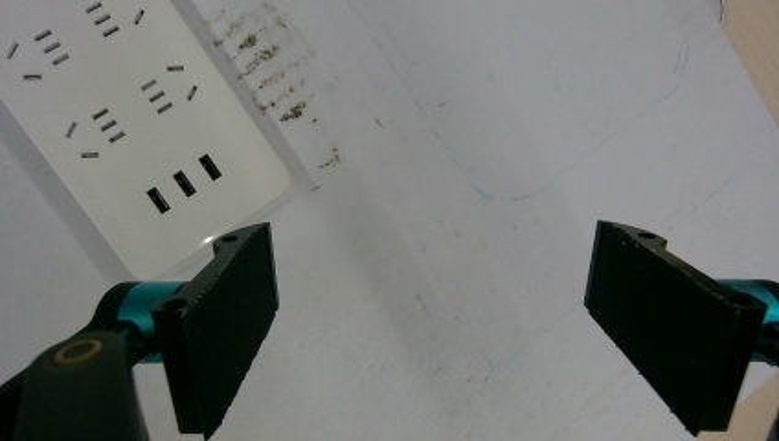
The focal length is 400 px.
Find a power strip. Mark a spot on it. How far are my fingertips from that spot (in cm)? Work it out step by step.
Where the fingertips would meet: at (420, 243), depth ≈ 11.2 cm
Power strip: at (118, 96), depth ≈ 18.2 cm
Forward = object depth - fingertip depth = 18.2 - 11.2 = 7.0 cm
Right of the fingertips ≈ -13.3 cm
Down from the fingertips ≈ -6.3 cm
Distance = √(forward² + right² + down²) = √(7.0² + (-13.3)² + (-6.3)²) = 16.3 cm
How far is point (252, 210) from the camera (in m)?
0.189
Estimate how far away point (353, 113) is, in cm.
22.5
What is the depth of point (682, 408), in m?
0.073
